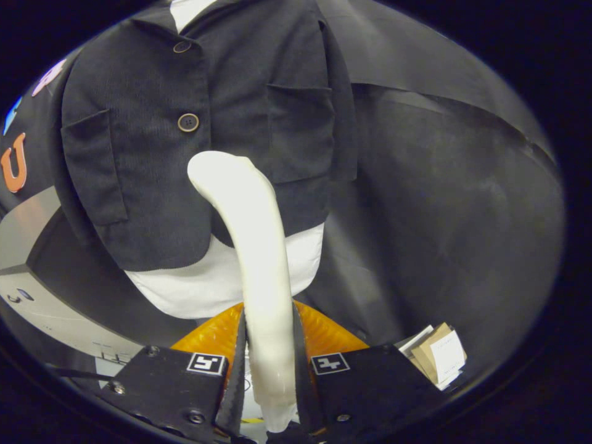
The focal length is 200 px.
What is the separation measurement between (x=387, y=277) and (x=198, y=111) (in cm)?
73.3

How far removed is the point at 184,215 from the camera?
0.20 meters

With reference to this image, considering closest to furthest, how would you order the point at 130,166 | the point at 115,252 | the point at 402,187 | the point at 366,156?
the point at 130,166
the point at 115,252
the point at 402,187
the point at 366,156

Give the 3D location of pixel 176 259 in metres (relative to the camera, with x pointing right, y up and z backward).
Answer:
(-0.148, -0.055, -0.212)

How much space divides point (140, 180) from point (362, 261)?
743mm

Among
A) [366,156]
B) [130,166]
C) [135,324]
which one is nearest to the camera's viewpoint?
[130,166]

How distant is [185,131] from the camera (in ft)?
0.51

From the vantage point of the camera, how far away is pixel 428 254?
18.00 inches

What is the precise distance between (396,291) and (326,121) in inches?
26.05

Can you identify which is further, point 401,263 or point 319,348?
point 401,263

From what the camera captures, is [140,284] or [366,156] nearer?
[140,284]

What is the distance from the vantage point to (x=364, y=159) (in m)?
0.53

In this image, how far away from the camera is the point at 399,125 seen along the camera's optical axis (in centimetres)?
38.5

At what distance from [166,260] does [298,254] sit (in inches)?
7.83

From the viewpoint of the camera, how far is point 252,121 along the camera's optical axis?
190 millimetres

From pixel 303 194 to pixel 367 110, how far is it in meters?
0.40

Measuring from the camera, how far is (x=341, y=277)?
34.52 inches

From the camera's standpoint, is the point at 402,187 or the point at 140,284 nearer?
the point at 140,284

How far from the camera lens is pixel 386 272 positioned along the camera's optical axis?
0.63 m

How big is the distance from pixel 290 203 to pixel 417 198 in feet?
1.22

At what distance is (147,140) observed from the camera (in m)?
0.14

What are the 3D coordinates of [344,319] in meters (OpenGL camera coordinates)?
(0.278, -0.598, -0.935)

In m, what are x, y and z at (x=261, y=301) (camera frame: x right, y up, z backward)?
(-0.019, -0.054, -0.108)
